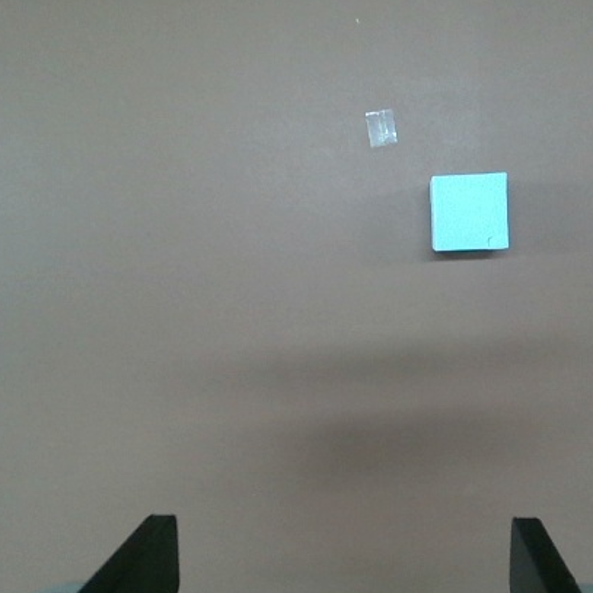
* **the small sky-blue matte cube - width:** 6.0 cm
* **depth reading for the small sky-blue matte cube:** 45.5 cm
